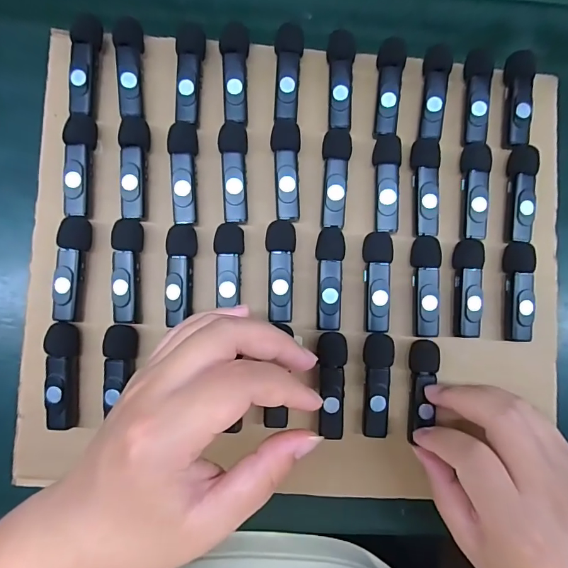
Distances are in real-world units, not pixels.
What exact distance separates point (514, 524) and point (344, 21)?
344 millimetres

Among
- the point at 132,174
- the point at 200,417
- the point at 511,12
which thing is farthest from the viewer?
the point at 511,12

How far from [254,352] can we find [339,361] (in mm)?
95

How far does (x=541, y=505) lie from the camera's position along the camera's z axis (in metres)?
0.207

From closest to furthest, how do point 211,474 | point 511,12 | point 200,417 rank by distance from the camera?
point 200,417 → point 211,474 → point 511,12

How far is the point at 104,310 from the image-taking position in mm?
274

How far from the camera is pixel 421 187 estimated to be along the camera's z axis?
0.270 meters

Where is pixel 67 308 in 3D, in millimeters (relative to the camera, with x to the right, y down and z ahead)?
(-134, 15, 256)

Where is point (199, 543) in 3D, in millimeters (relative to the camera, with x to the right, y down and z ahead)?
(-34, 105, 167)

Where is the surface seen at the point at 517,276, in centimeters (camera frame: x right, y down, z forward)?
(15.3, -0.5, 27.1)

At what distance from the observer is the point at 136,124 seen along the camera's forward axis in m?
0.266

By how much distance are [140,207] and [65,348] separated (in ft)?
0.326

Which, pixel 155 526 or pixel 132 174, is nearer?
pixel 155 526

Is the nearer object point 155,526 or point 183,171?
point 155,526

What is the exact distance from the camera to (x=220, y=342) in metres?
0.177

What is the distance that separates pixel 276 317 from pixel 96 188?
0.475 ft

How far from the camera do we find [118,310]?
0.841ft

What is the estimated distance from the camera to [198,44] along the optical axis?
270 millimetres

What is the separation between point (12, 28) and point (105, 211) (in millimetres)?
162

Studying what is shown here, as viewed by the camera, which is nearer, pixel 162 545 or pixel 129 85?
pixel 162 545

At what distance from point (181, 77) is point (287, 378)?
0.206m

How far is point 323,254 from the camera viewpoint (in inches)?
10.55

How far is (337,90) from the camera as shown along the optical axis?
0.272 m
